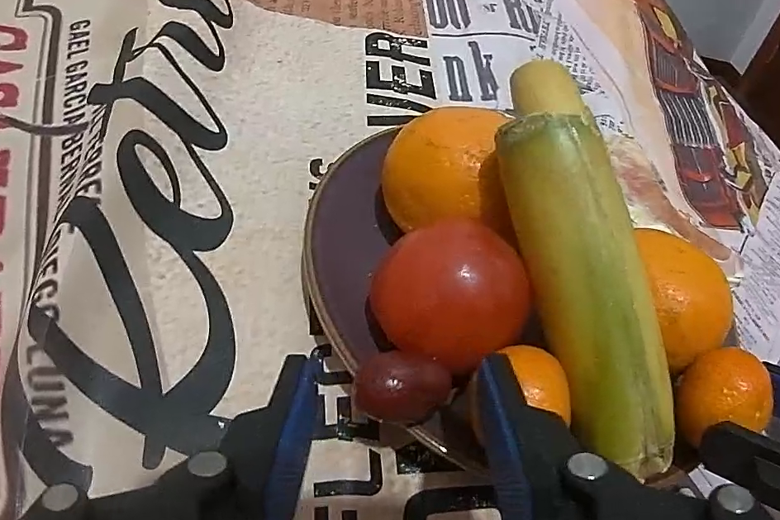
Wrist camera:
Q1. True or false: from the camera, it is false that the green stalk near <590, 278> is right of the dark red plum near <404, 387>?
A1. False.

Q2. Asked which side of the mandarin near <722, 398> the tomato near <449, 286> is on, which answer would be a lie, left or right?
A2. Right.

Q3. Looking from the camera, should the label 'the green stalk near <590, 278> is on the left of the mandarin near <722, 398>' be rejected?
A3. No.

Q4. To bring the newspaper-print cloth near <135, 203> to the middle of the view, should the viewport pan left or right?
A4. Left.

